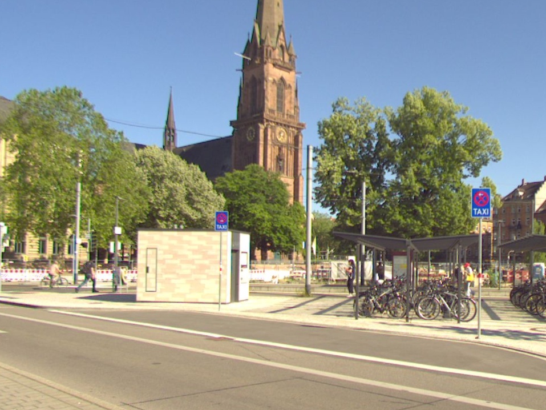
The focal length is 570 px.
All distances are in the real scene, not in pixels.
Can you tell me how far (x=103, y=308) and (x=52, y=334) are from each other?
7713mm

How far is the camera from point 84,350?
414 inches

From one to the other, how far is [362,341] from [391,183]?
52.6m

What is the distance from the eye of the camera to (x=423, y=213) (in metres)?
57.7

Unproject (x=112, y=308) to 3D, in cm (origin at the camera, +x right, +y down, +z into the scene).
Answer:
(-555, 356, 2110)

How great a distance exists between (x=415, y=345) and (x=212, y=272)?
42.6 ft

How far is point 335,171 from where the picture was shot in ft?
196

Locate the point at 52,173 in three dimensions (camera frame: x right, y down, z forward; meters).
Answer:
(-22.42, -2.97, 64.52)

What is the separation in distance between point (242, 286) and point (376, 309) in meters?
8.67

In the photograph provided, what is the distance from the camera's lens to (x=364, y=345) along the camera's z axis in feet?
36.5

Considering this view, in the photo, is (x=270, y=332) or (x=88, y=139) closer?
(x=270, y=332)

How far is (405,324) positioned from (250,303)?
10.3 meters

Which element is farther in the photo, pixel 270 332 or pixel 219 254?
pixel 219 254

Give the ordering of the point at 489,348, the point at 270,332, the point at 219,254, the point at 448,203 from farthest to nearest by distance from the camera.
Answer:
the point at 448,203 > the point at 219,254 > the point at 270,332 > the point at 489,348

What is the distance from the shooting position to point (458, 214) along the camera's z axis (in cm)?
5584

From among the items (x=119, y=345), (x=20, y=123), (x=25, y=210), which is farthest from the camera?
(x=20, y=123)

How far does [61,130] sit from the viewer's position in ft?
234

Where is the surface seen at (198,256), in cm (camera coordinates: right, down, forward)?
(-281, 197, 2291)

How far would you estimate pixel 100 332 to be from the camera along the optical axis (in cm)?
1402

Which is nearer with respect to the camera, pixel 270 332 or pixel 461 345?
pixel 461 345

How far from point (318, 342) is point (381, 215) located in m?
47.8

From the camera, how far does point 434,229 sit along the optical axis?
6096 centimetres

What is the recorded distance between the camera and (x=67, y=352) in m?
10.2
